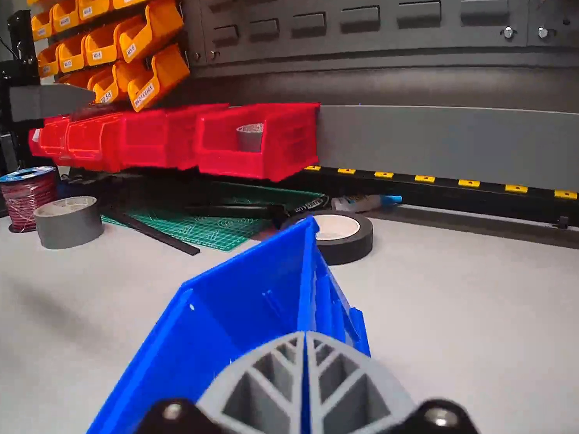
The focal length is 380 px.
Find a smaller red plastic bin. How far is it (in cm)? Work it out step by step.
Position in the image: (286, 153)
Endpoints: (196, 143), (316, 142)
Apparent size = sqrt((316 - 196)^2 + (143 - 142)^2) = 120 px
True size: about 15.3 cm
Depth = focal length * true size / apparent size = 380 * 15.3 / 120 = 48.5 cm
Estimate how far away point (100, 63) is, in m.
0.600
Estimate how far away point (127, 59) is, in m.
0.566
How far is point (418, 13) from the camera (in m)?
0.411
